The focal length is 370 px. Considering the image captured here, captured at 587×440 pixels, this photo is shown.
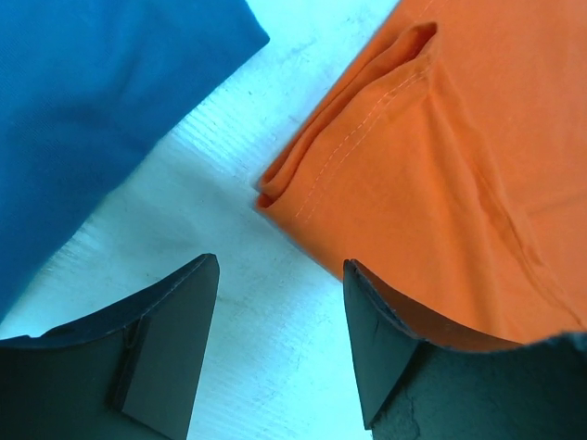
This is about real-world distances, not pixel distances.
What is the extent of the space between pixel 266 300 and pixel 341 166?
0.074m

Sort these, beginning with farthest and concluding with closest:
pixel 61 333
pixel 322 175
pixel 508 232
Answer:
pixel 508 232 > pixel 322 175 > pixel 61 333

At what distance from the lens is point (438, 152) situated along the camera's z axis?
0.192 meters

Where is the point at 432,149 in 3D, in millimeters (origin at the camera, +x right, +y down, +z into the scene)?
(73, -37, 191)

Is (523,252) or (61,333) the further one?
(523,252)

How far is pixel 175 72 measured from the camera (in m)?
0.121

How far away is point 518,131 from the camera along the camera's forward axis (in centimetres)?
21.3

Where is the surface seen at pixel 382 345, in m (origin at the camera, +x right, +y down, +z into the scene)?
(0.021, 0.029, 0.084)

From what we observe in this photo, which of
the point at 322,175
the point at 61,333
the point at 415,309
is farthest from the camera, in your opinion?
the point at 322,175

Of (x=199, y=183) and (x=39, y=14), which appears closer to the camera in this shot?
(x=39, y=14)

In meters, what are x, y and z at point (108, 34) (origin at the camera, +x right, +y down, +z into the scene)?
(-0.054, -0.054, 0.106)

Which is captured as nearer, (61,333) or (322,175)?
(61,333)

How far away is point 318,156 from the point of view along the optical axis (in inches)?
6.44

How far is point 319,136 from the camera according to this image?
16.2 cm

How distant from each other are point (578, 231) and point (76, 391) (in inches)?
12.39

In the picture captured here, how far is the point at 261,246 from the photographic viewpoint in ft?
0.555

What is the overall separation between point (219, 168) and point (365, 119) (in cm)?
7.1

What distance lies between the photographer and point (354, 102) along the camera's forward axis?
0.162 meters

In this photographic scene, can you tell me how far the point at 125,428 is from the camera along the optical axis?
0.244 feet

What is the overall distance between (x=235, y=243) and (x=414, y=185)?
0.098 metres

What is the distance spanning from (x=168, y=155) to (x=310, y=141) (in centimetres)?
6.1

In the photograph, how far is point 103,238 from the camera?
0.466 ft

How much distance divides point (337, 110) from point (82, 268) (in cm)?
12.6
